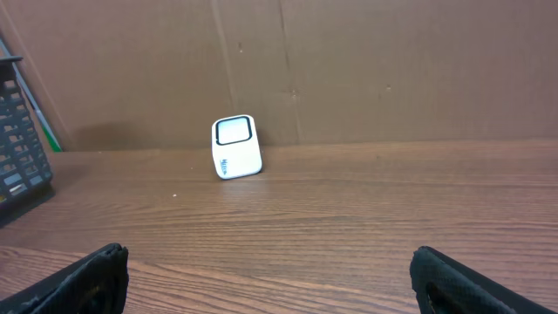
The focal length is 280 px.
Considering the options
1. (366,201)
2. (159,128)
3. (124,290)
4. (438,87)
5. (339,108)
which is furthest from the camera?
(159,128)

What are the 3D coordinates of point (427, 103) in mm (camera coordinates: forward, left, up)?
(539, -290, 100)

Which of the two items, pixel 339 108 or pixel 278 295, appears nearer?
pixel 278 295

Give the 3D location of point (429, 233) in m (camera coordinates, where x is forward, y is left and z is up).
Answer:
(0.344, -0.187, -0.095)

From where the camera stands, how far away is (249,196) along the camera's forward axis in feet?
1.59

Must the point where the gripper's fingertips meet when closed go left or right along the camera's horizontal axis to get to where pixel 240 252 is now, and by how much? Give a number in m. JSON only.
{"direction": "left", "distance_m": 0.047}

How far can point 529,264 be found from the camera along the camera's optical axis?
0.28 meters

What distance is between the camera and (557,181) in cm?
39.5

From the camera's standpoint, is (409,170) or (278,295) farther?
(409,170)

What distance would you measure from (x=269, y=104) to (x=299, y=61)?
11.6cm

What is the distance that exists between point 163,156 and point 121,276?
0.68 metres

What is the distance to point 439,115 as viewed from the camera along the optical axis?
0.54 m

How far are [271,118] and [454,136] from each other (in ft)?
1.24

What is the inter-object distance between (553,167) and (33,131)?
91.3 centimetres

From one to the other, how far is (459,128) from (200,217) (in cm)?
50.5

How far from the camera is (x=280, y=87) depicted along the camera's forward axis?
613 millimetres

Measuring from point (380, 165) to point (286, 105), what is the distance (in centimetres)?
23.9

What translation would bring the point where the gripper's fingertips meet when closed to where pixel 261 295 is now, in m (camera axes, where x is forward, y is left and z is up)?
(0.208, 0.016, -0.115)

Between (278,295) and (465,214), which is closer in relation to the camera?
(278,295)

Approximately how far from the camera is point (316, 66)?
1.870 ft

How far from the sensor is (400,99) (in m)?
0.55

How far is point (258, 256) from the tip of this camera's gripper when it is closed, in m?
0.28

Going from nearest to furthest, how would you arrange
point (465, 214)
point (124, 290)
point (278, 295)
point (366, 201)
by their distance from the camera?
point (124, 290) → point (278, 295) → point (465, 214) → point (366, 201)

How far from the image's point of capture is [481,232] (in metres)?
0.33

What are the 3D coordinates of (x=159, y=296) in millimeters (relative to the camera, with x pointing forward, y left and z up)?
(321, 133, -162)

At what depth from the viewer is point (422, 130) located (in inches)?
22.22

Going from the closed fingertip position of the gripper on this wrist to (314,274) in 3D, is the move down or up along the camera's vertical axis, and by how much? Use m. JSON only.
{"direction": "down", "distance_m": 0.098}
